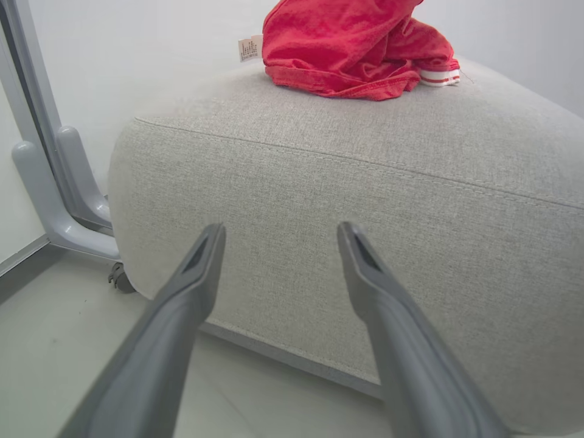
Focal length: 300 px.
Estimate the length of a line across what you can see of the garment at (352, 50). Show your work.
Physical size ~ 20.0 cm
Opposite edges: (263, 50), (452, 50)
Apparent size = 452 - 263 = 189 px
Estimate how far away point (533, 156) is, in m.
0.222
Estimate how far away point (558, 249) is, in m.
0.196
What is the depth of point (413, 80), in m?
0.308
